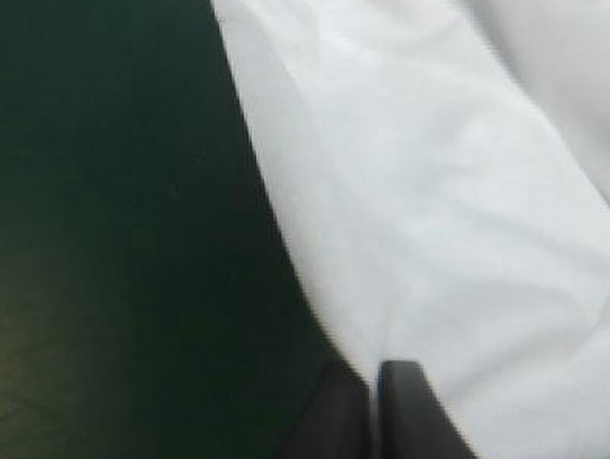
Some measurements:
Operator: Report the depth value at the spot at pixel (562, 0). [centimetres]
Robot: Roughly 23.3cm from the viewpoint.
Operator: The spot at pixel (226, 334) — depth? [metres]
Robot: About 0.261m from the camera.
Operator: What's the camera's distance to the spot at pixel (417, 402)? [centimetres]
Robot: Looks like 10.0cm.
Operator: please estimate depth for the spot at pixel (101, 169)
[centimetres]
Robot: 25.6cm from the camera.
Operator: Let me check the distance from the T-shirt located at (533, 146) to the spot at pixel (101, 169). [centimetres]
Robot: Roughly 13.9cm.
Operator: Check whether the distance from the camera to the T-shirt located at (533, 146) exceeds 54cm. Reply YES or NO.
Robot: NO
